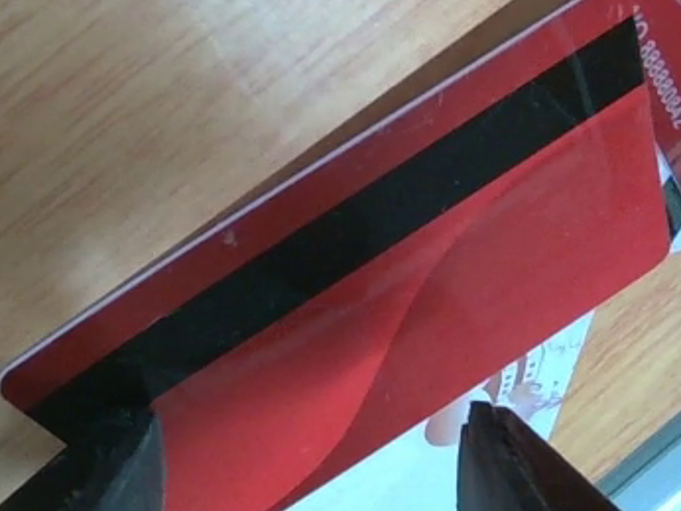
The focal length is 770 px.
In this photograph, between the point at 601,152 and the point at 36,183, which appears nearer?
the point at 36,183

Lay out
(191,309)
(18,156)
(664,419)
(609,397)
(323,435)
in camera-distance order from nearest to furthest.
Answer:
(18,156) → (191,309) → (323,435) → (609,397) → (664,419)

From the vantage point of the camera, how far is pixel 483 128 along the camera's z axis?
0.094 metres

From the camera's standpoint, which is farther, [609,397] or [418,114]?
[609,397]

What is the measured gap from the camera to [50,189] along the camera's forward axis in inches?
2.85

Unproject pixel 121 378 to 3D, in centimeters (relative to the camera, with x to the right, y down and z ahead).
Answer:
(-2.6, 1.4, 9.1)

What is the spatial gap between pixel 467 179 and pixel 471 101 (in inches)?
0.44

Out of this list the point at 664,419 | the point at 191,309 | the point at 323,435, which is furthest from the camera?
the point at 664,419

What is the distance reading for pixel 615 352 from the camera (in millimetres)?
151

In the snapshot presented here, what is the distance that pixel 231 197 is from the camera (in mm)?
84

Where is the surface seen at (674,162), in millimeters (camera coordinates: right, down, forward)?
(52, -15, 121)

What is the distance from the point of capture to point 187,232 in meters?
0.084

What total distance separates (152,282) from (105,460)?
1.9 cm

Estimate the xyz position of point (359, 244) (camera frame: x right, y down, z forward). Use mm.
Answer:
(2, -1, 96)

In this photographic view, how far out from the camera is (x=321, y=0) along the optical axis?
74 mm

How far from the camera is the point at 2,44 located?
0.062m

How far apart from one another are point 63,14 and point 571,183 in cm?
7.2

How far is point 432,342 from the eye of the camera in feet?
0.374

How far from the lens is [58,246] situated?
7.7 cm

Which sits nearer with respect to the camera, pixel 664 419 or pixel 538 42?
pixel 538 42

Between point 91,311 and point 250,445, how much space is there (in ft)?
0.118

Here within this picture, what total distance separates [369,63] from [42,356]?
0.157ft

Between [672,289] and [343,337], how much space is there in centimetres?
7.5
